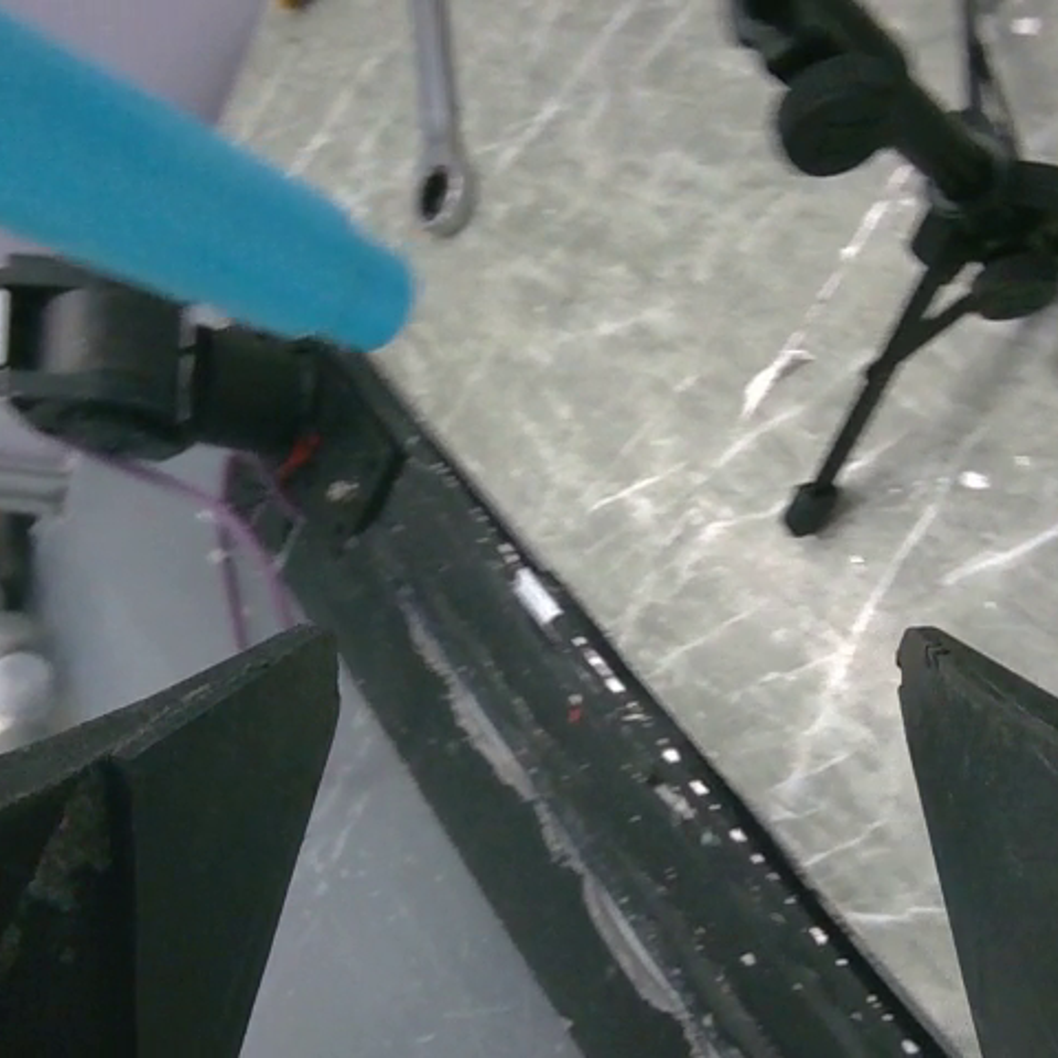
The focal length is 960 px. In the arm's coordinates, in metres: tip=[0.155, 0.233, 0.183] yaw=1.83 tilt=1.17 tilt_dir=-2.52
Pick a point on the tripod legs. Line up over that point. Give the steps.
Tripod legs: pixel (933, 287)
Going straight down, the gripper lands at: (1013, 662)
Offset right in the picture ~ 0.005 m (measured in the arm's xy plane; from this camera angle, the point appears left of the landing spot)
Offset up in the picture ~ 0.096 m
Picture right, in the arm's axes = (cos(yaw), sin(yaw)) = (cos(1.83), sin(1.83)) = (-0.256, 0.967)
Picture up, in the arm's axes = (-sin(yaw), cos(yaw)) = (-0.967, -0.256)
Move = offset right * picture right + offset up * picture up = 0.005 * (-0.256, 0.967) + 0.096 * (-0.967, -0.256) = (-0.094, -0.020) m
Target = tip + move = (0.155, 0.233) + (-0.094, -0.020) = (0.061, 0.213) m
Length of the move = sqrt((-0.094)**2 + (-0.020)**2) = 0.096 m
Lined up before moving (within 0.02 m)? 0.096 >= 0.02, so no
